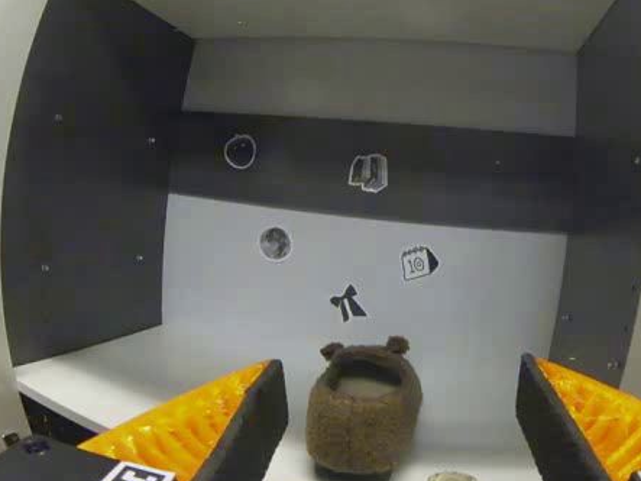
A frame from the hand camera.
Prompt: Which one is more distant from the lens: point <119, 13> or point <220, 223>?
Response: point <220, 223>

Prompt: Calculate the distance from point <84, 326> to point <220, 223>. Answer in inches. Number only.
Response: 9

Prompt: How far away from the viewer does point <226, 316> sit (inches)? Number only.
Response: 23

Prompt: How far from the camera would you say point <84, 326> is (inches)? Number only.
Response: 18

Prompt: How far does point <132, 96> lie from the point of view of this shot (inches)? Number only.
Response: 19

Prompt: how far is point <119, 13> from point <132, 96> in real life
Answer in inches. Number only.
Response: 4

